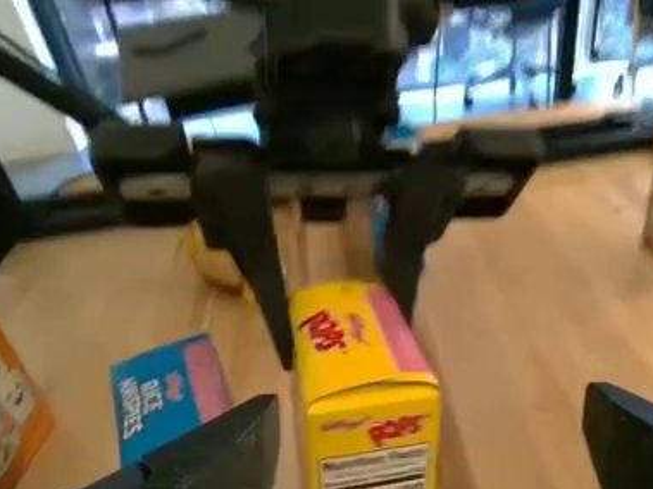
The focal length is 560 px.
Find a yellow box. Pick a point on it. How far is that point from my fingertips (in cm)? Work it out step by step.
Where the fingertips would meet: pixel (436, 406), depth ~ 10.9 cm
Yellow box: pixel (367, 386), depth ~ 17.5 cm
Ahead = object depth - fingertip depth = 17.5 - 10.9 = 6.6 cm
Right of the fingertips ~ -1.5 cm
Down from the fingertips ~ 0.5 cm
Straight-line distance = sqrt(ahead**2 + right**2 + down**2) = sqrt(6.6**2 + (-1.5)**2 + 0.5**2) = 6.8 cm
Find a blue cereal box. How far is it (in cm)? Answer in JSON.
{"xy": [169, 381], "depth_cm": 21.8}
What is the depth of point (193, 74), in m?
0.86
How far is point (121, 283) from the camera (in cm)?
51.4
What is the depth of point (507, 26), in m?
3.13
